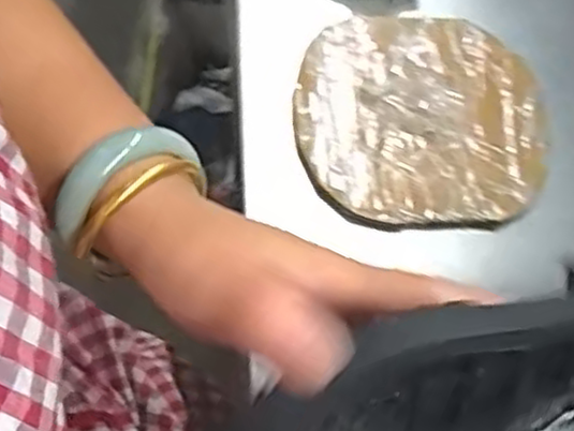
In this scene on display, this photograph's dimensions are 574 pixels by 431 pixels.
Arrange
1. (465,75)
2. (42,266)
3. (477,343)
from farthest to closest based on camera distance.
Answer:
(465,75) → (42,266) → (477,343)

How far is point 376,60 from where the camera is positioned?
475mm

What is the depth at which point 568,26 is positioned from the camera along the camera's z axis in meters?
0.536

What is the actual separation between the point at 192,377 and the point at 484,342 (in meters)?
0.331

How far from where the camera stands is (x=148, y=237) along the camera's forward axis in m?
0.288

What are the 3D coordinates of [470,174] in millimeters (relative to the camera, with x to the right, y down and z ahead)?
(107, -24, 453)

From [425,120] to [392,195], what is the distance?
0.054 meters

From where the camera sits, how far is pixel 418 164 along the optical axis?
45.1 cm

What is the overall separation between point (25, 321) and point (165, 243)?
5.7cm

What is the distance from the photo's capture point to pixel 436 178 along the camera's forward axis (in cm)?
45.0

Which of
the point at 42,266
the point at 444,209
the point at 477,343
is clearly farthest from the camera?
the point at 444,209

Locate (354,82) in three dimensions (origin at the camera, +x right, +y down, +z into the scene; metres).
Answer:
(0.041, -0.080, 0.467)

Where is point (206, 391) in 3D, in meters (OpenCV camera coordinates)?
(-0.056, 0.122, 0.529)

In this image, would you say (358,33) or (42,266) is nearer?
(42,266)

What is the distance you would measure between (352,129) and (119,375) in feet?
0.678

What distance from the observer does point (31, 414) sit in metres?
0.249

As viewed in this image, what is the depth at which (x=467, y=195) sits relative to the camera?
0.449 metres

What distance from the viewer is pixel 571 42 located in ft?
1.731

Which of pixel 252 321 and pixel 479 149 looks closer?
pixel 252 321

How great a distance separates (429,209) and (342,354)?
0.224 metres

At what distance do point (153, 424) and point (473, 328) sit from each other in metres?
0.281

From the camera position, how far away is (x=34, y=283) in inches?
10.17

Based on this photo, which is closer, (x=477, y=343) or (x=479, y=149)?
(x=477, y=343)
